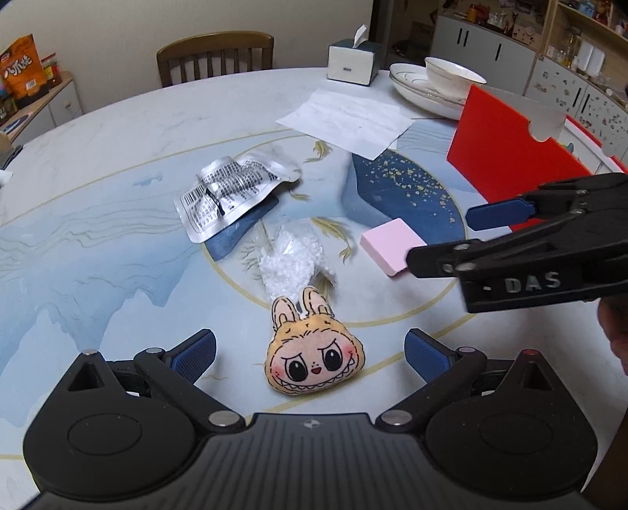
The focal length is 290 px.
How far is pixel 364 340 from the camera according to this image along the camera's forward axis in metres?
0.18

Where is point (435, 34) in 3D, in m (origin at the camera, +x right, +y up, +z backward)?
(1.075, 1.956, -1.797)

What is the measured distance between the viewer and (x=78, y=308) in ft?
0.56

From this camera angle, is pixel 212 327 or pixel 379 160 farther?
pixel 379 160

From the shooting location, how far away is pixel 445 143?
1.180 ft

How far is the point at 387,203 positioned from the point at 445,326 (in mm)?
127

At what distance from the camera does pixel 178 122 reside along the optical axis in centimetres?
35.4

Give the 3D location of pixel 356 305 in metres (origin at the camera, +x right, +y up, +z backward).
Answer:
(0.031, -0.029, -0.194)

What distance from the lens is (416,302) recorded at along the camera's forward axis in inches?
7.78

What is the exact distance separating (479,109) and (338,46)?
1.076 ft

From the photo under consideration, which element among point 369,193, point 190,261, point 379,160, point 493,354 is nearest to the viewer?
point 493,354

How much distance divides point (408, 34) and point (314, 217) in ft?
9.83

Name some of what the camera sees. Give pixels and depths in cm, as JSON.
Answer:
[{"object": "bench", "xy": [117, 130], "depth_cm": 35.2}, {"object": "yellow plush monster-face charm", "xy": [314, 357], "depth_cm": 14.1}]

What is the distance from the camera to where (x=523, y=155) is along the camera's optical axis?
0.22 meters

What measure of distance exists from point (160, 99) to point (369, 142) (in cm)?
38.4

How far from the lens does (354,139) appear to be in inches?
13.11

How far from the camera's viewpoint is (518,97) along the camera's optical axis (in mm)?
272

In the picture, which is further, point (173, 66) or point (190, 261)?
point (173, 66)
